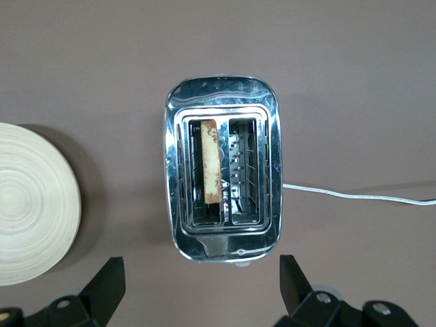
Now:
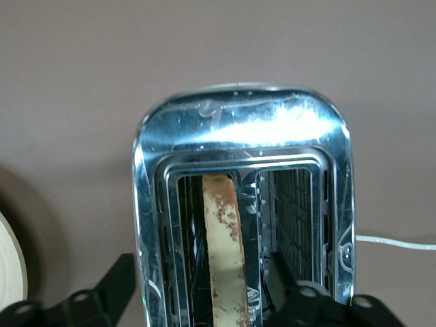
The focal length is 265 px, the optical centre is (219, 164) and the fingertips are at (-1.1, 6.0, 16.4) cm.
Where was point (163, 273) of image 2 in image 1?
[179, 172]
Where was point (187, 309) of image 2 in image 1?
[191, 197]
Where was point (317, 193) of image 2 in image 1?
[261, 131]
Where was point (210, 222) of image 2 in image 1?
[204, 135]
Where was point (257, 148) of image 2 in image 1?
[229, 106]
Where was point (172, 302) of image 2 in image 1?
[182, 191]
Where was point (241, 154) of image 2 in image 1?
[221, 109]
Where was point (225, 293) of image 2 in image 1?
[210, 167]
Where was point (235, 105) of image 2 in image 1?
[218, 84]
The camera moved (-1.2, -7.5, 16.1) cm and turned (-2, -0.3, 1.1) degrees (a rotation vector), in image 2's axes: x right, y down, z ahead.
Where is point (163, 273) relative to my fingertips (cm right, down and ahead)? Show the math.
Same point in image 1: (179, 172)
Lens distortion: small
Corrected for the turn = (179, 172) rotated by (2, 0.3, -1.1) degrees = (181, 163)
Shift in y = 163 - 273 = -110 px
Pixels from centre = 163 - 164 = -1 px
Depth = (focal length * move down - pixels from centre * move ahead) / shift = (265 * (-7.5) - (-1) * 16.1) / (-110) = (-1987.5 - (-16.1)) / (-110) = -1971.4 / (-110) = 17.9 cm
Right of the camera = (x - centre x) * depth / focal length = (163 - 219) * 17.9 / 265 = -3.8 cm
Down from the camera = (y - centre y) * depth / focal length = (273 - 164) * 17.9 / 265 = 7.4 cm
From the fingertips = (right, down, depth) - fingertips = (-3.8, 7.4, 17.9) - (-1.1, 6.0, 16.4) = (-2.7, 1.4, 1.5) cm
If I closed now, would that point be between the fingertips? maybe
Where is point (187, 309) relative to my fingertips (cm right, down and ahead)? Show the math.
Same point in image 1: (191, 197)
Lens distortion: small
Corrected for the turn = (191, 197) rotated by (2, 0.3, -1.1) degrees = (193, 188)
Shift in y = 188 - 309 = -121 px
Pixels from centre = 188 - 164 = 24 px
Depth = (focal length * move down - pixels from centre * move ahead) / shift = (265 * (-7.5) - 24 * 16.1) / (-121) = (-1987.5 - 386.4) / (-121) = -2373.9 / (-121) = 19.6 cm
Right of the camera = (x - centre x) * depth / focal length = (187 - 219) * 19.6 / 265 = -2.4 cm
Down from the camera = (y - centre y) * depth / focal length = (309 - 164) * 19.6 / 265 = 10.7 cm
From the fingertips = (right, down, depth) - fingertips = (-2.4, 10.7, 19.6) - (-1.1, 6.0, 16.4) = (-1.3, 4.7, 3.2) cm
If I closed now, would that point be between the fingertips? no
